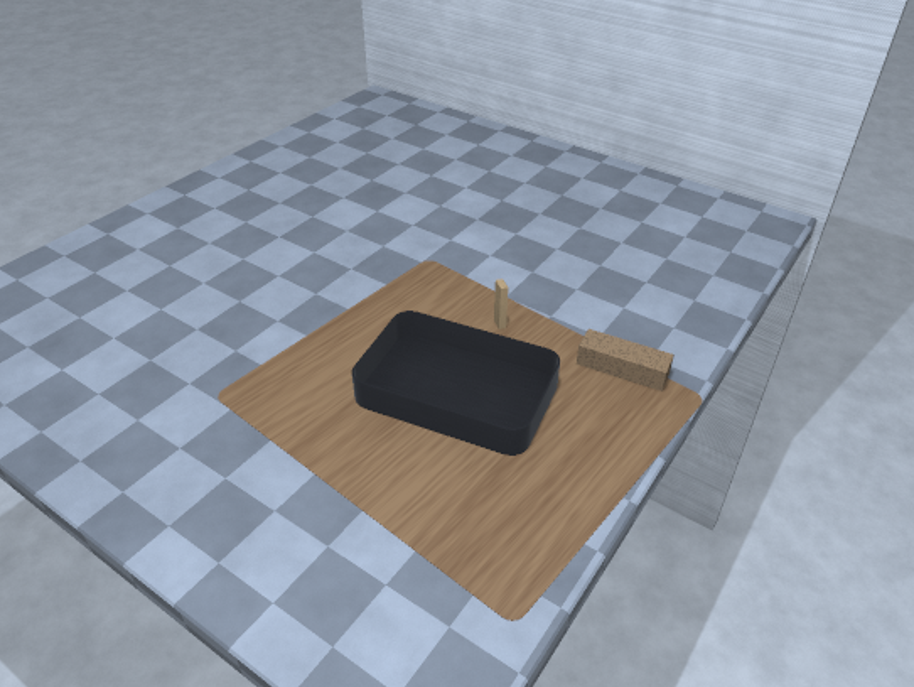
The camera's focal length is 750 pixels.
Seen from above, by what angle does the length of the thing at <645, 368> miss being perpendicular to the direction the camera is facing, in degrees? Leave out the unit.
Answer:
27
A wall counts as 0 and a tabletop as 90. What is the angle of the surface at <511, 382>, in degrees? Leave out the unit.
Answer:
90
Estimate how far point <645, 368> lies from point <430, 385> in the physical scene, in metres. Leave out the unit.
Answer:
0.201
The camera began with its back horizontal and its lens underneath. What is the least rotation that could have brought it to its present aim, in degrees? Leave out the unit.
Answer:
49
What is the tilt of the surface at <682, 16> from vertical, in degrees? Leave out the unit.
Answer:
0
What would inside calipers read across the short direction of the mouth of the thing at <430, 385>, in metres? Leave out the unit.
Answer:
0.107
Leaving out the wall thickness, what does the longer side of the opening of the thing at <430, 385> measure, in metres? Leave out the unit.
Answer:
0.167
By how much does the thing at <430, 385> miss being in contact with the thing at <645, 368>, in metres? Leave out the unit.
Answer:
0.031
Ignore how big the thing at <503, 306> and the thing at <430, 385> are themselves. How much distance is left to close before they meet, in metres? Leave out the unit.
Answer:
0.043
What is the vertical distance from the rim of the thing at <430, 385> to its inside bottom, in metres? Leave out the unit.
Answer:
0.030
